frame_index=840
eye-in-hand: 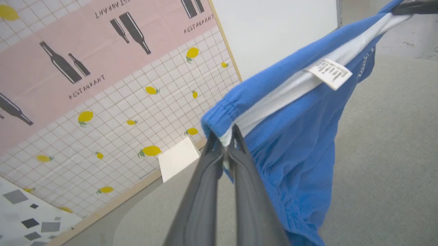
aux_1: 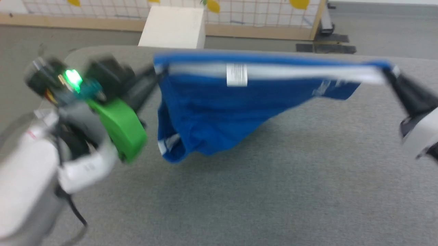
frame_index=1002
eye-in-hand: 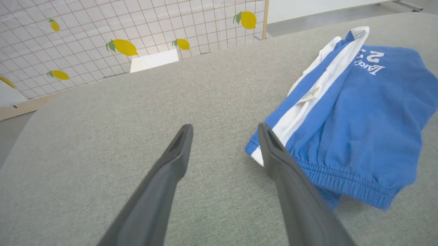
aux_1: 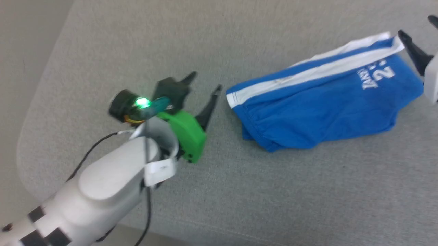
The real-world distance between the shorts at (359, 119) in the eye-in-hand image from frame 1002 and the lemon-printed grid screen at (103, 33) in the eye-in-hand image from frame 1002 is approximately eighty-nine centimetres.
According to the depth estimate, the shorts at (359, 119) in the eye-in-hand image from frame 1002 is seventeen centimetres from the camera.
